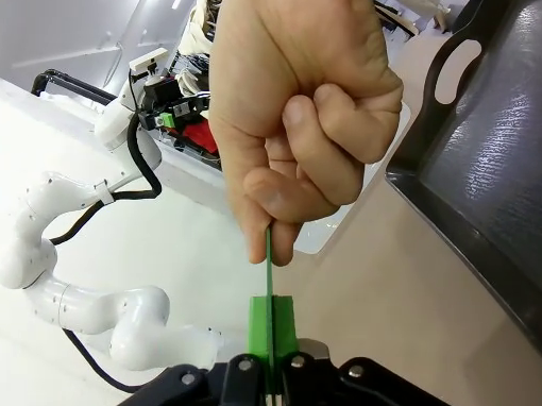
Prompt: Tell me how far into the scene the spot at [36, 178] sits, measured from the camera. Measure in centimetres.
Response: 76.5cm.

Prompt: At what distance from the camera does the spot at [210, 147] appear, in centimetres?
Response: 204.8cm.

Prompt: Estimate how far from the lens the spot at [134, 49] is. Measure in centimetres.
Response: 416.4cm.

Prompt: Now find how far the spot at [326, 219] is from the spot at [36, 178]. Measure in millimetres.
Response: 646mm.

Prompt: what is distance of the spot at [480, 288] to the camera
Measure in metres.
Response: 0.278m.

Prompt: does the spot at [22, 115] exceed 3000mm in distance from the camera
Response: No.

